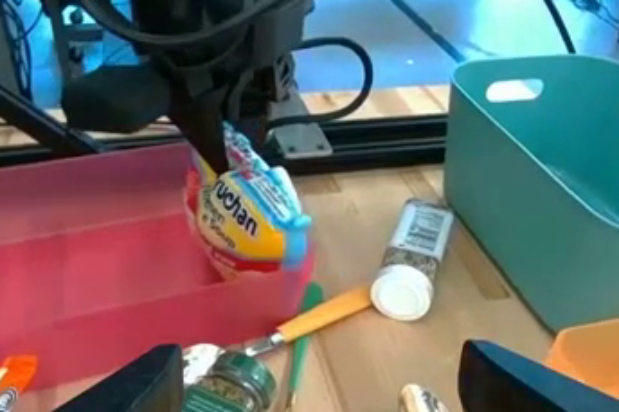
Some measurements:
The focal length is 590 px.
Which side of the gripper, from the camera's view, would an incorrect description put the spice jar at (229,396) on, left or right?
Right.

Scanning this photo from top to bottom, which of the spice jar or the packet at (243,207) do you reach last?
The spice jar.

